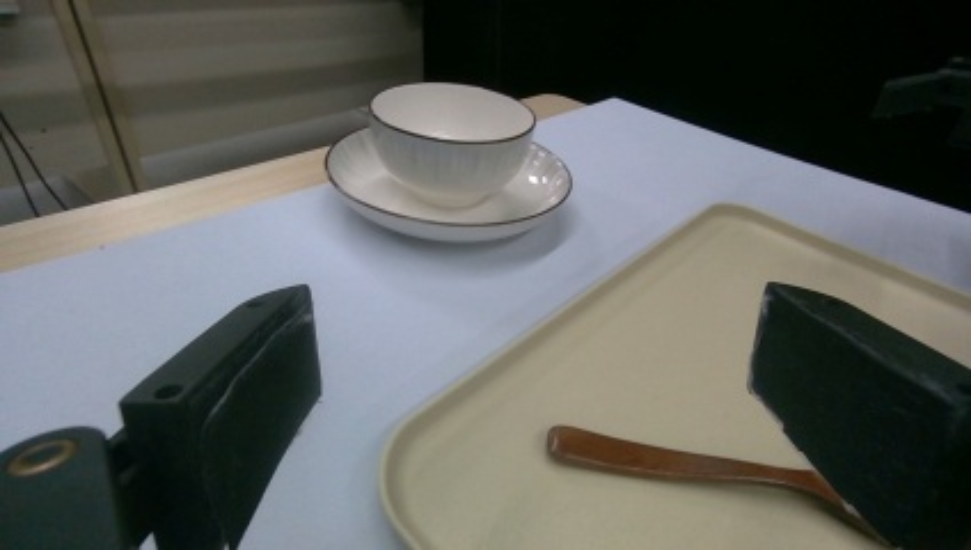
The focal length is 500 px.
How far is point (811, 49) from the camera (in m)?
1.01
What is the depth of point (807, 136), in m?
1.08
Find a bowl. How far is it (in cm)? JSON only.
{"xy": [447, 143], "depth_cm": 30.2}
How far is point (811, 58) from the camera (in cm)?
101.9
